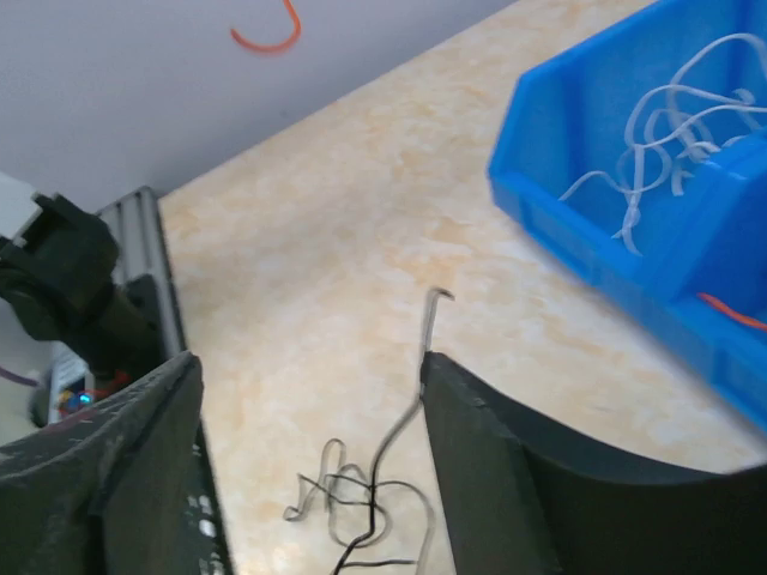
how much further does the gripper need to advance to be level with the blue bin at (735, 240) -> Moving straight along its axis, the tool tip reaches the level of the blue bin at (735, 240) after 3.6 inches.
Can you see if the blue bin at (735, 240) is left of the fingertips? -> nope
